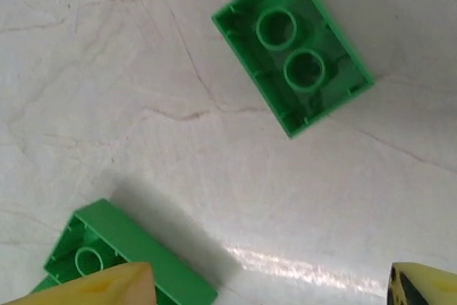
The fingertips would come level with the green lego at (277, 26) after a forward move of 77 mm.
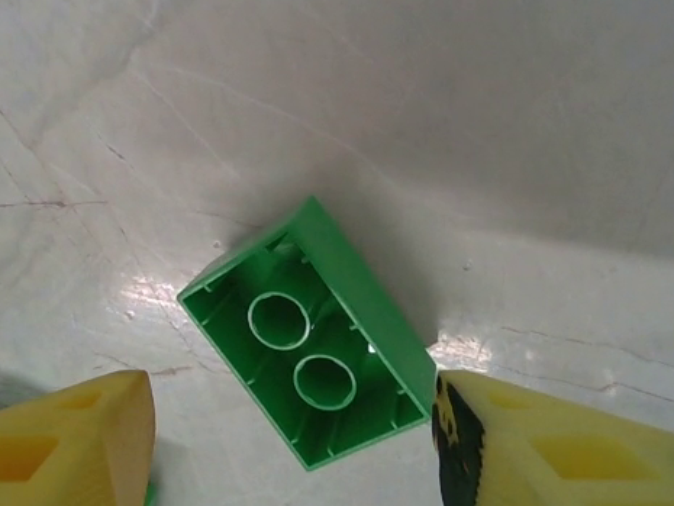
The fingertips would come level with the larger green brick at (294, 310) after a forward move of 28 mm.
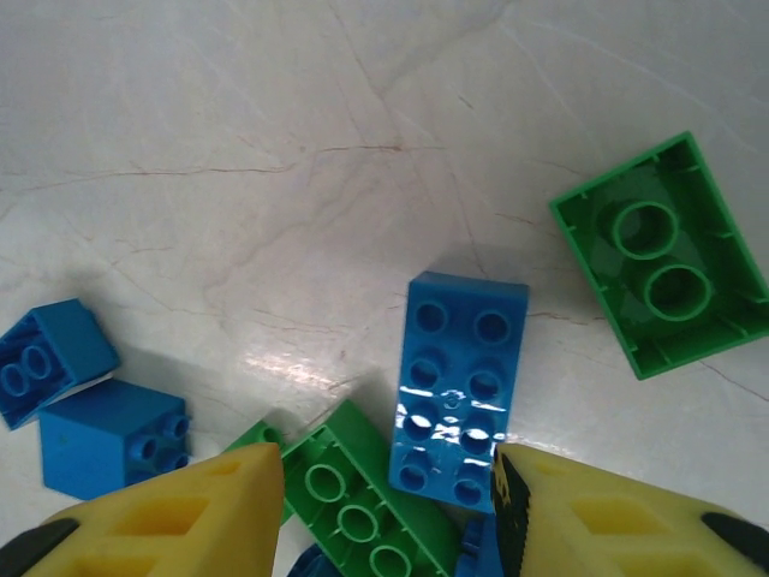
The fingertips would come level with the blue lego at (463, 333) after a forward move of 40 mm.
